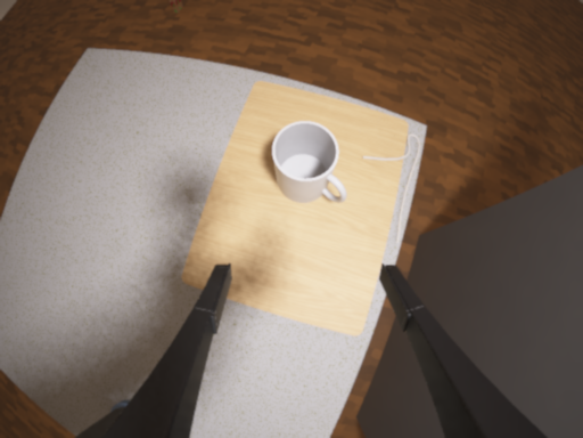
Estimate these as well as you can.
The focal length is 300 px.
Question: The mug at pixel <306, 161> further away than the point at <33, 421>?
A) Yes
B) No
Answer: B)

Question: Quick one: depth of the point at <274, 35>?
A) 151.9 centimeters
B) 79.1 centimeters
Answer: A)

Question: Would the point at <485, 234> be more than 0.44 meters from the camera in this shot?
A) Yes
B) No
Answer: A)

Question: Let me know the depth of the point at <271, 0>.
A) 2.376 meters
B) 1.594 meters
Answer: B)

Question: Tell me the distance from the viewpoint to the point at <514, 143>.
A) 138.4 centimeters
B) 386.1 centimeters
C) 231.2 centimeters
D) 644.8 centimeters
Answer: A)

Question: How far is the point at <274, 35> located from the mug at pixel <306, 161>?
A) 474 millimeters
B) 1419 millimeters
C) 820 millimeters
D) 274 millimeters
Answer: B)

